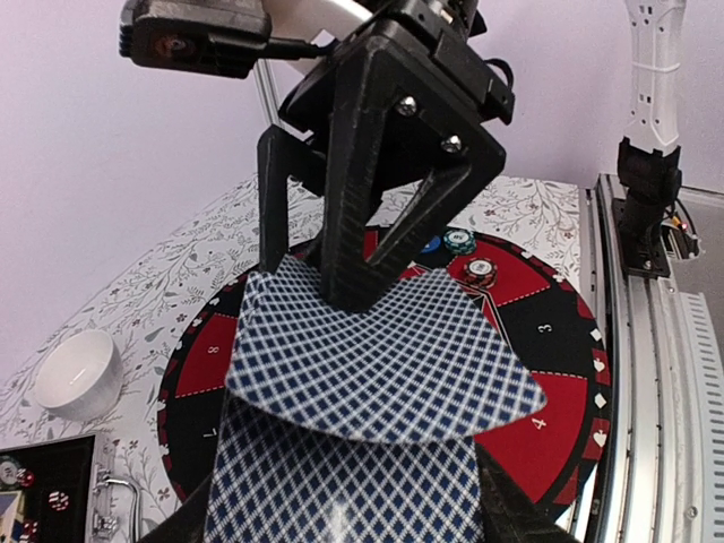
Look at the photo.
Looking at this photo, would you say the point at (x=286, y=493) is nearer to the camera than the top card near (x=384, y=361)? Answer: yes
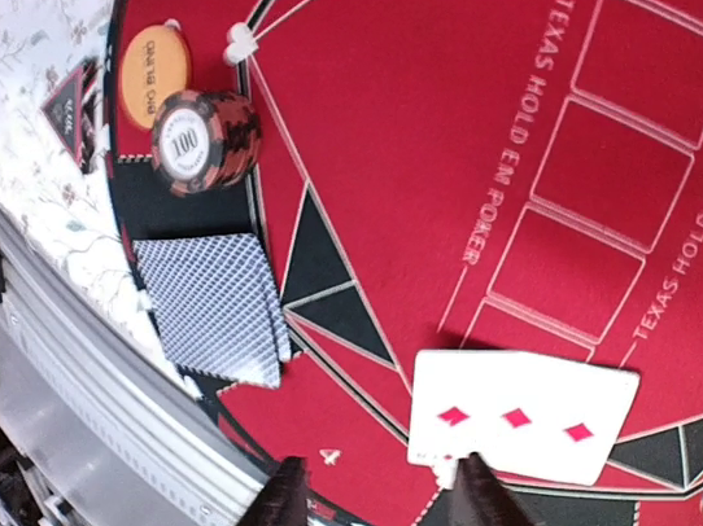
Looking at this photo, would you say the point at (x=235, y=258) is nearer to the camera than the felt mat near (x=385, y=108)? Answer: no
